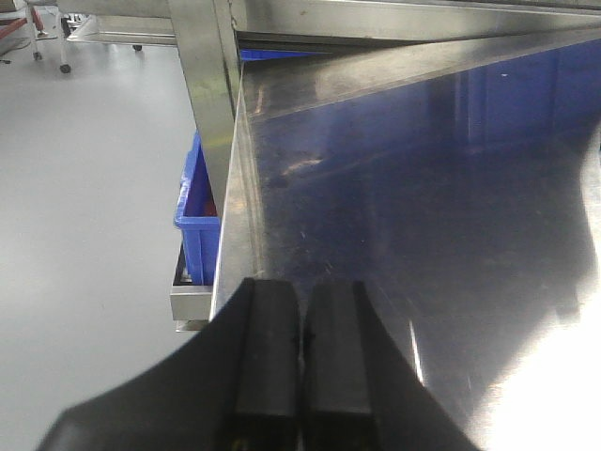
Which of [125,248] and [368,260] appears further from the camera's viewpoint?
[125,248]

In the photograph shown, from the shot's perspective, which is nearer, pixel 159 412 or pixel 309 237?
pixel 159 412

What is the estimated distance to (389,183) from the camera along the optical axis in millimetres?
338

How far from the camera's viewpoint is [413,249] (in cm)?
27.9

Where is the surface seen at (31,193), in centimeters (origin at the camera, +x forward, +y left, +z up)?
(170.1, 93.0, 4.6)

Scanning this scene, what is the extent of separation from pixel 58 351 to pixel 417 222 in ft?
3.633

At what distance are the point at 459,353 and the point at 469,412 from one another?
2.4 centimetres

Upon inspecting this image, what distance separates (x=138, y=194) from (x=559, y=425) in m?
1.585

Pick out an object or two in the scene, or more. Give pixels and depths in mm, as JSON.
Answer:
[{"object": "single blue bin", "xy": [197, 226], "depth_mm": 744}, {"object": "grey floor", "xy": [93, 188], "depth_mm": 1692}]

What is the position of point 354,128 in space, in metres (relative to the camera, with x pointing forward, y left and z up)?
(0.411, -0.058, 0.068)

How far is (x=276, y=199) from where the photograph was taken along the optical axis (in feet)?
1.067

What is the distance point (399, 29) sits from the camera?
0.567m

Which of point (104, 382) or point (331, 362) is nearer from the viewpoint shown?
point (331, 362)

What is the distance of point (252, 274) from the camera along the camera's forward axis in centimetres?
26.1

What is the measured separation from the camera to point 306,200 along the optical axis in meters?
0.323

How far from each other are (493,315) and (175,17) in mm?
439

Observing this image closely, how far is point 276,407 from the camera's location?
0.244 ft

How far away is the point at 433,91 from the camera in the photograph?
466 millimetres
